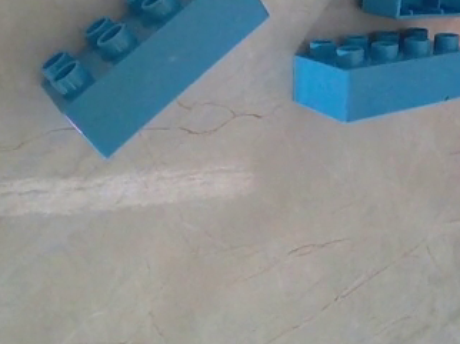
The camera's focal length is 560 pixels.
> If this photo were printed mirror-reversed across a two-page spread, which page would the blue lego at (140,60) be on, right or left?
right
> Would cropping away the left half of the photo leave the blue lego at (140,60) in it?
no
